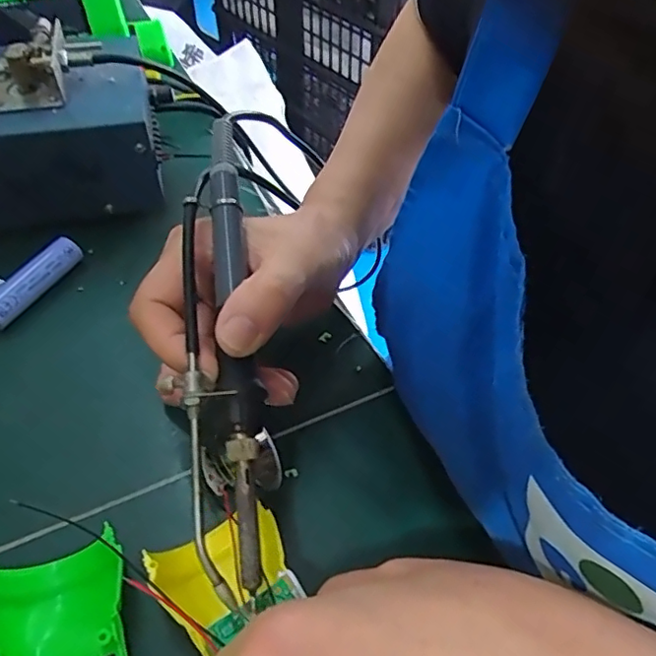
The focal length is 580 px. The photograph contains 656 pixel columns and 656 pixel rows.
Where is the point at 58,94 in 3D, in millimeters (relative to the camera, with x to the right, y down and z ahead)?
(-162, -141, 353)

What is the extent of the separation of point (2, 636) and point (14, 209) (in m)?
0.246

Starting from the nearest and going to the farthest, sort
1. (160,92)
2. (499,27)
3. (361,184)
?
(499,27) < (361,184) < (160,92)

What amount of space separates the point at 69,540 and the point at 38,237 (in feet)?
0.671

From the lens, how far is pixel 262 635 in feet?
0.472

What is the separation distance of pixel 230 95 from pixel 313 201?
1.721ft

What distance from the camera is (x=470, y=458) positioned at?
217 millimetres

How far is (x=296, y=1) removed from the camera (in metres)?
1.202

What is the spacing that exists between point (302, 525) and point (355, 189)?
17.5cm

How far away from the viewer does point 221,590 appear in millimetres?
202

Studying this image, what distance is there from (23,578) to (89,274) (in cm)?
18.7

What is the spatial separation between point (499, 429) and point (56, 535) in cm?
19.9

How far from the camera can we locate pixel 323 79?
3.996ft

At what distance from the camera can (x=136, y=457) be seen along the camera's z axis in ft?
0.949

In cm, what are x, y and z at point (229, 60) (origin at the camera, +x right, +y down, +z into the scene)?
(-12.7, -34.4, 75.4)

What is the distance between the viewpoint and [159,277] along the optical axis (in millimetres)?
246

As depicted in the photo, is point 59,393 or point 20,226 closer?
point 59,393

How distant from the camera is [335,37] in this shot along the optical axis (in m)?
1.152

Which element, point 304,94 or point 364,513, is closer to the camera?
point 364,513

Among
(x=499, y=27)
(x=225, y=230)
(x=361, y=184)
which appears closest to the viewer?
(x=499, y=27)

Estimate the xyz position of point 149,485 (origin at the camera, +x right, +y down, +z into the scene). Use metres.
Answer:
(-0.084, 0.074, 0.274)

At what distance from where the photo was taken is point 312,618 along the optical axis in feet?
0.475

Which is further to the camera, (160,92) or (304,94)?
(304,94)
